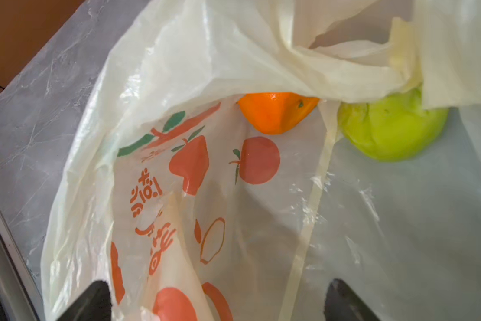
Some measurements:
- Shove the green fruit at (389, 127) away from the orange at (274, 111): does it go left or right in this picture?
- right
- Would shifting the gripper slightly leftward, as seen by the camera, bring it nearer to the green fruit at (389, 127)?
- no
